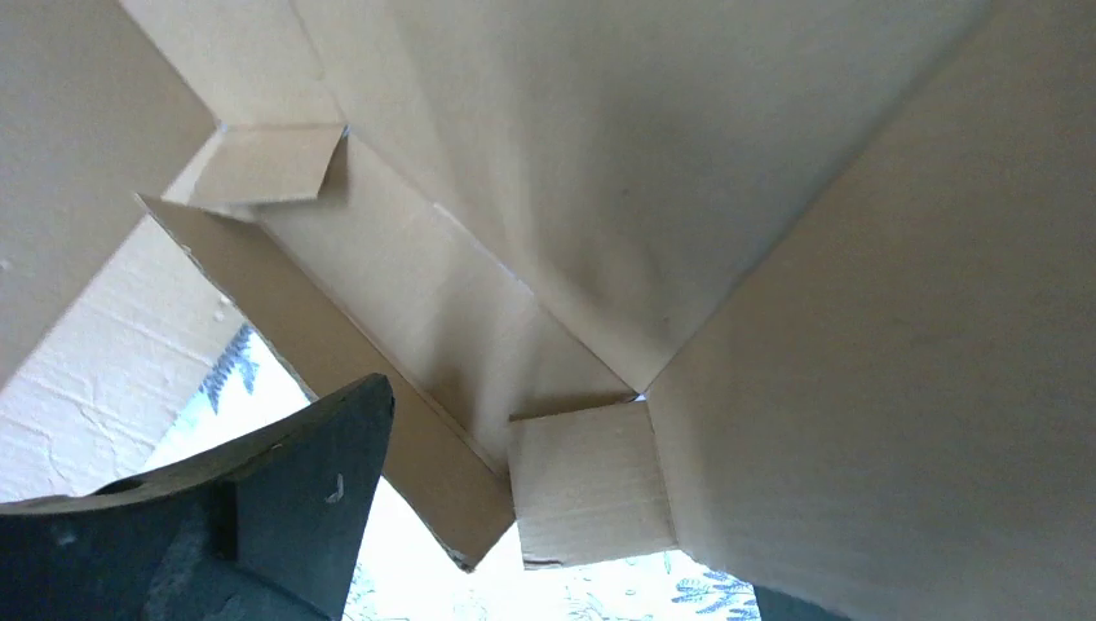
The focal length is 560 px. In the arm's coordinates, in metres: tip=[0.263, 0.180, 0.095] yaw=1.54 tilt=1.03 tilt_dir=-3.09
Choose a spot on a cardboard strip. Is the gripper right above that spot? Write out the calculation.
Cardboard strip: at (591, 505)
Going straight down, the gripper lands at: (576, 390)
Error right in the image: about 0.008 m
Error up in the image: about -0.039 m
Image right, in the arm's axes = (cos(yaw), sin(yaw)) = (cos(1.54), sin(1.54)) = (0.031, 1.000)
Image up, in the arm's axes = (-sin(yaw), cos(yaw)) = (-1.000, 0.031)
Move = error right * image right + error up * image up = 0.008 * (0.031, 1.000) + (-0.039) * (-1.000, 0.031) = (0.039, 0.007) m
Target = tip + move = (0.263, 0.180) + (0.039, 0.007) = (0.302, 0.187) m
Length of the move = sqrt(0.039^2 + 0.007^2) = 0.040 m
Lined up (within 0.02 m)? 0.040 >= 0.02, so no
